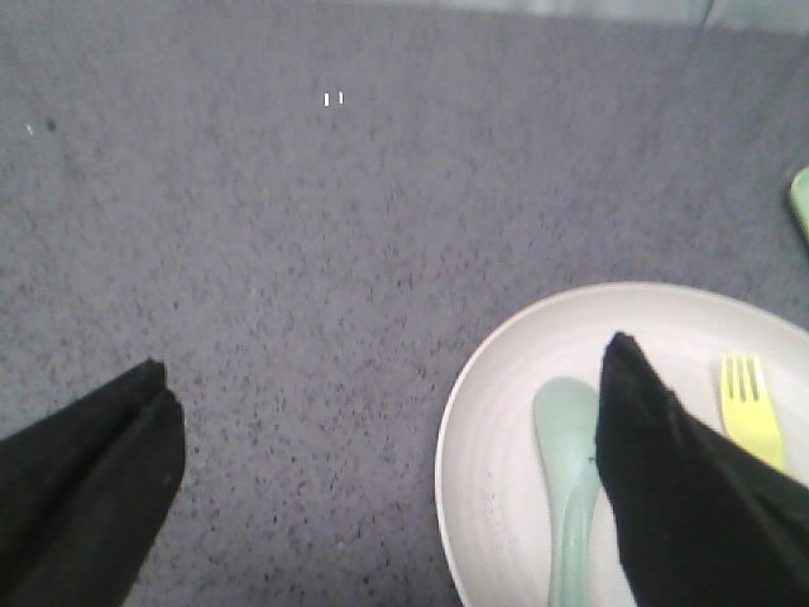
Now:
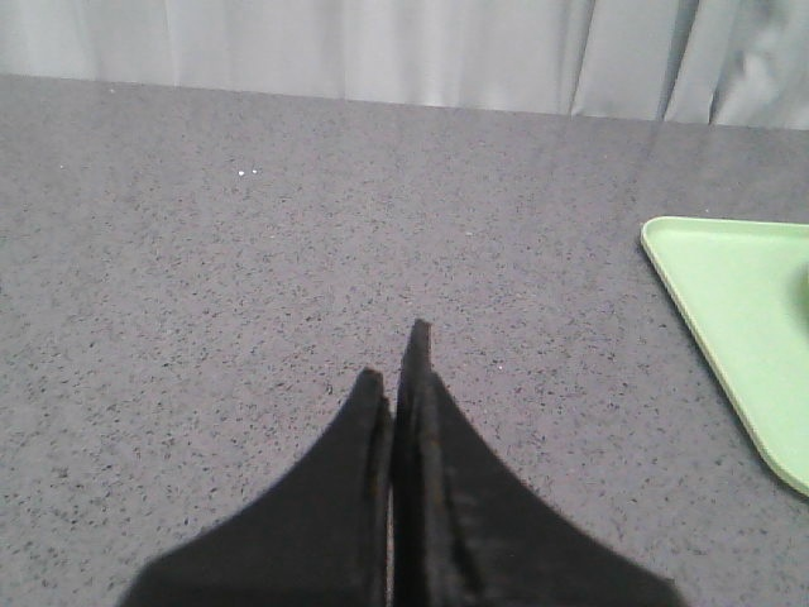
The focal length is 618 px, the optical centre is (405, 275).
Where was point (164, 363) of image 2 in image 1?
[254, 330]
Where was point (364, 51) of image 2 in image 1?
out of view
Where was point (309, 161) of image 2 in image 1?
[401, 82]
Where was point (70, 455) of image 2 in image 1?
hidden
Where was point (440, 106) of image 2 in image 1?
[551, 9]
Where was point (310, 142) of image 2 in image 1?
[402, 57]
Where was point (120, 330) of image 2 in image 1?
[209, 289]
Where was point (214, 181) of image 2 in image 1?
[299, 108]
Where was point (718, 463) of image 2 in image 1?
out of view
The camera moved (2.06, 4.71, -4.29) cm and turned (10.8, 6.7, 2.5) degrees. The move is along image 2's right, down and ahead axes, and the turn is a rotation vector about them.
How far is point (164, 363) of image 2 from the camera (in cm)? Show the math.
Match in image 1: (254, 330)
Lens distortion: small
Corrected for the turn = (254, 330) rotated by (-10.8, -6.7, -2.5) degrees = (173, 464)
Disparity in y = 464 - 363 = 101 px
Pixels from centre = 464 - 275 = 189 px
Depth = (focal length * move down - pixels from centre * move ahead) / disparity = (618 * 4.71 - 189 * (-4.29)) / 101 = (2910.78 - (-810.81)) / 101 = 3721.59 / 101 = 36.8 cm
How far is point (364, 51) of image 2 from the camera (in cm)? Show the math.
Match in image 1: out of view, so can't triangulate
Depth ~ 67.9 cm
